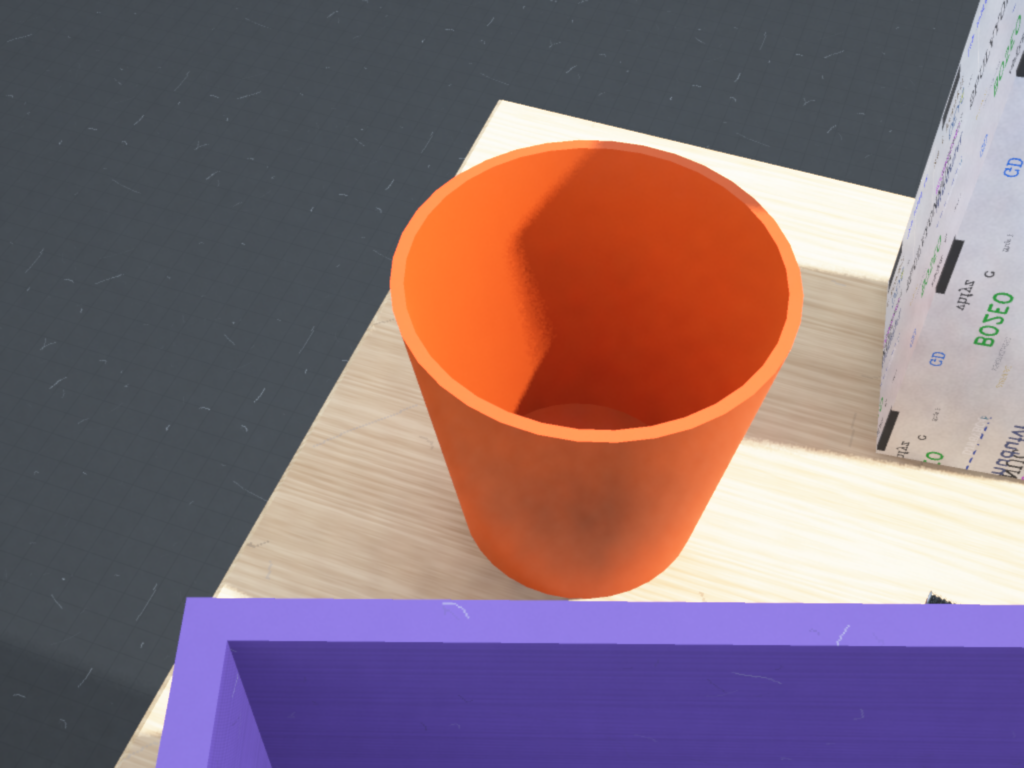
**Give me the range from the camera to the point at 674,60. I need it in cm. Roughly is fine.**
Roughly 146 centimetres.

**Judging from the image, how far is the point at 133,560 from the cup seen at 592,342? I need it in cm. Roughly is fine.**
Roughly 79 centimetres.

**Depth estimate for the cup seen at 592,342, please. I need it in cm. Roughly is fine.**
Roughly 36 centimetres.

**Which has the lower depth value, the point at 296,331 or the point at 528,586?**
The point at 528,586.

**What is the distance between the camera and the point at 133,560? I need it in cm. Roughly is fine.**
Roughly 106 centimetres.

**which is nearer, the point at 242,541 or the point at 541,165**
The point at 541,165.

